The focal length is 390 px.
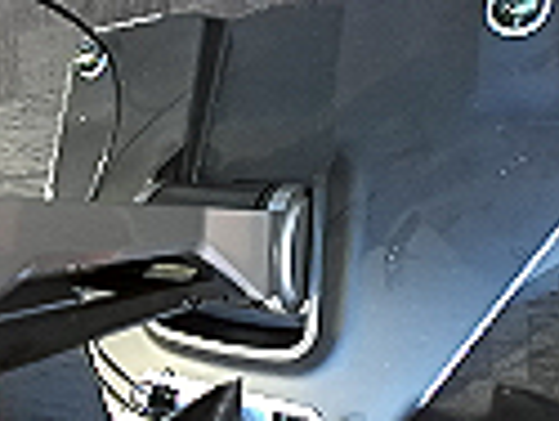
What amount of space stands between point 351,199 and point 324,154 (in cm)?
8.3

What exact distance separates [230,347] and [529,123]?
15.26 inches

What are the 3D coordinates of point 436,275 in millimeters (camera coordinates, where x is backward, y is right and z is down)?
(-386, 158, 66)

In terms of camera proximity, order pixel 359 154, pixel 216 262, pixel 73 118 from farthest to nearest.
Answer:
pixel 73 118, pixel 359 154, pixel 216 262

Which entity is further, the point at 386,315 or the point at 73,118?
the point at 73,118

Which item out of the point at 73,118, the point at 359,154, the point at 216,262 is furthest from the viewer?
the point at 73,118

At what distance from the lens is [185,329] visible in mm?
461

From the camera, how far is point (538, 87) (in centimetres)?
37.7

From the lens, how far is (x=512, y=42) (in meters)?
0.392

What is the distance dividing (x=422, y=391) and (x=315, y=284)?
148 mm

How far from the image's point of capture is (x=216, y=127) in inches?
21.54

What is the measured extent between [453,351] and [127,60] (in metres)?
0.577

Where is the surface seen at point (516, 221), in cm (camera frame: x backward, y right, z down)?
(-37.0, 23.2, 1.1)

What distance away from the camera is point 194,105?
54.1 cm

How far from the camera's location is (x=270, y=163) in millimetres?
506

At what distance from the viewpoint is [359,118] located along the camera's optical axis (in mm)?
440

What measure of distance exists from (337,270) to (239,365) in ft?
0.501

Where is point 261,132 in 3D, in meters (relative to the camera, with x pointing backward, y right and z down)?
(-0.520, -0.023, -0.104)

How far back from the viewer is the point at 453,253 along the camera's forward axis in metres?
0.384

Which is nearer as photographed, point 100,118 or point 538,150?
point 538,150

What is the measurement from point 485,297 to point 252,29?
464 millimetres

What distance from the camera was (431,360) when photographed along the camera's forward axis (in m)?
0.376
